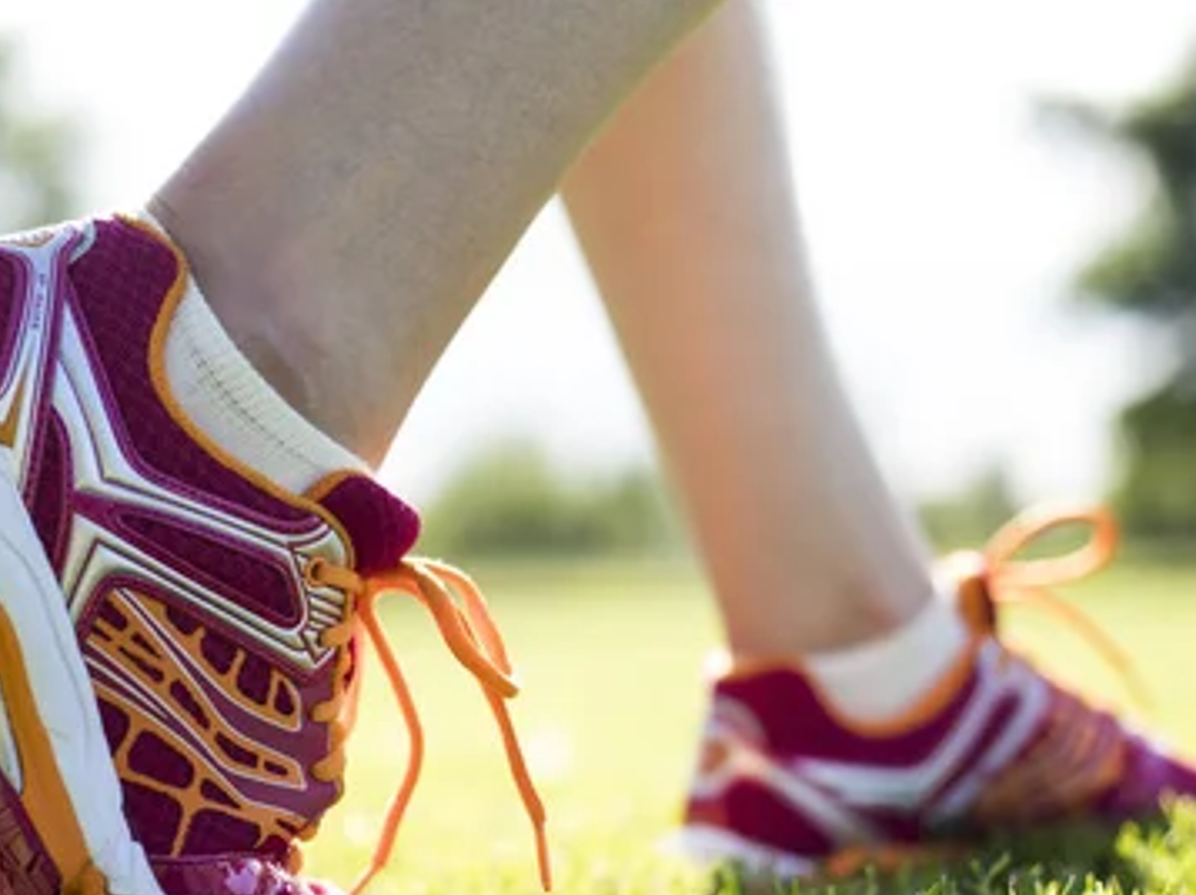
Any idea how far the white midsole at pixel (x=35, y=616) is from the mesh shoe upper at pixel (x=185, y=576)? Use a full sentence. The segment joining the white midsole at pixel (x=35, y=616) and the mesh shoe upper at pixel (x=185, y=576) has a length of 4.1 cm.
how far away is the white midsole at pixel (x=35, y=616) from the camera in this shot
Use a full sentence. The white midsole at pixel (x=35, y=616) has a depth from the camera of 72.1 cm.
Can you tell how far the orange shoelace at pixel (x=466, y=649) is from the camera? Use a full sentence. The camera is separated from the orange shoelace at pixel (x=466, y=649) by 79.7 cm.
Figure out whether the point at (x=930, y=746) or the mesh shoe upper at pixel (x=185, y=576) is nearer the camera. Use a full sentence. Between the mesh shoe upper at pixel (x=185, y=576) and the point at (x=930, y=746), the lens is nearest to the mesh shoe upper at pixel (x=185, y=576).
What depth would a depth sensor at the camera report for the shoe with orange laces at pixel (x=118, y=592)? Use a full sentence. The range from the camera to the shoe with orange laces at pixel (x=118, y=592) is 73.6 cm.
